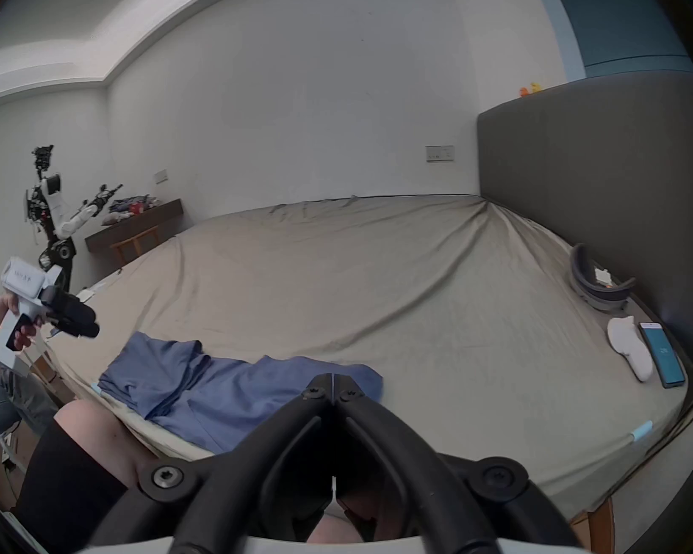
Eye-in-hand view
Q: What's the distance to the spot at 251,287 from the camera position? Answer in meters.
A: 0.546 m.
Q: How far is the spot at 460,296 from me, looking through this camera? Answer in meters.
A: 0.414 m.
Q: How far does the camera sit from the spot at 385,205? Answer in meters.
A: 1.163 m.
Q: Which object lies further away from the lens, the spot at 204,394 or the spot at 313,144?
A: The spot at 313,144.
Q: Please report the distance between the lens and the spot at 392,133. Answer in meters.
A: 1.233 m.
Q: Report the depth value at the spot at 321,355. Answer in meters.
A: 0.334 m.
